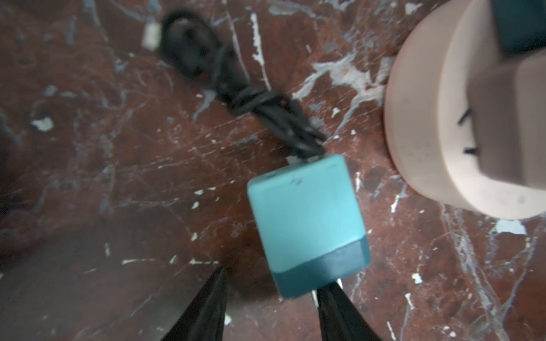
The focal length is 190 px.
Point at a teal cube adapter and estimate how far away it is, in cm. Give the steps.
Position in the image: (304, 205)
Edges: (261, 240), (359, 211)
Span in pixels = sqrt((359 - 261)^2 + (240 - 211)^2) = 102 px
Physical span ≈ 3.9 cm
Depth = focal length * physical span / span in pixels = 190 * 3.9 / 102 = 7.3 cm
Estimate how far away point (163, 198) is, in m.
0.088
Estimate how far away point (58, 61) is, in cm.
7.4
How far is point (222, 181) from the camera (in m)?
0.091
